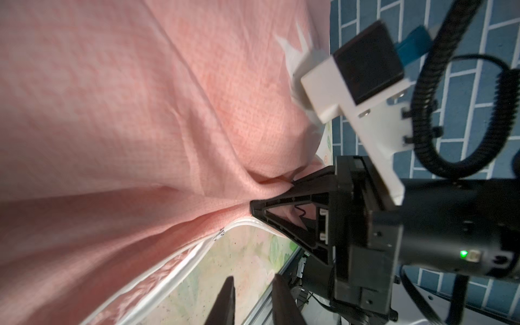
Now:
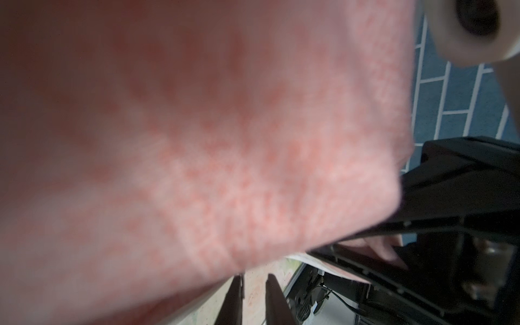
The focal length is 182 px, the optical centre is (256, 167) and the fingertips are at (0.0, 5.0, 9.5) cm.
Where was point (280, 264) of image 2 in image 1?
[263, 264]
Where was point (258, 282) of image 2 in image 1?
[245, 276]
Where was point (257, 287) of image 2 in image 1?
[244, 280]
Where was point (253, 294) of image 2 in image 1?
[241, 286]
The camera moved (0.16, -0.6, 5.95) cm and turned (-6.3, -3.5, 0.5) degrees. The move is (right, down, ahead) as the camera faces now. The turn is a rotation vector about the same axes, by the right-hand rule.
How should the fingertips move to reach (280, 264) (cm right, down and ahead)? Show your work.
In image 1: (263, 264)
Lens distortion: small
With the camera's turn undone = (263, 264) rotated by (6.3, 3.5, -0.5) degrees = (274, 240)
Parallax in y = 240 - 264 = -24 px
Pixels from centre = 240 - 167 = 73 px
Depth = (focal length · move down - pixels from centre · move ahead) / parallax = (182 · (-0.6) - 73 · 5.95) / (-24) = (-109.2 - 434.35) / (-24) = -543.55 / (-24) = 22.6 cm
Right of the camera ≈ 3.0 cm
Down from the camera ≈ 11.2 cm
From the fingertips = (right, down, depth) - fingertips = (3.0, 11.2, 22.6) - (0.0, 5.0, 9.5) = (3.0, 6.2, 13.1) cm
If I closed now, would that point be between the fingertips? no
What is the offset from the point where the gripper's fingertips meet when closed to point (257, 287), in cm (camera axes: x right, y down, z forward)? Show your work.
In image 1: (244, 280)
Lens distortion: small
With the camera's turn undone = (244, 280) rotated by (6.3, 3.5, -0.5) degrees = (256, 254)
Parallax in y = 254 - 287 = -33 px
Pixels from centre = 254 - 167 = 87 px
Depth = (focal length · move down - pixels from centre · move ahead) / parallax = (182 · (-0.6) - 87 · 5.95) / (-33) = (-109.2 - 517.65) / (-33) = -626.85 / (-33) = 19.0 cm
Right of the camera ≈ 0.1 cm
Down from the camera ≈ 11.7 cm
From the fingertips = (right, down, depth) - fingertips = (0.1, 11.7, 19.0) - (0.0, 5.0, 9.5) = (0.1, 6.7, 9.5) cm
If I closed now, would that point be between the fingertips? no
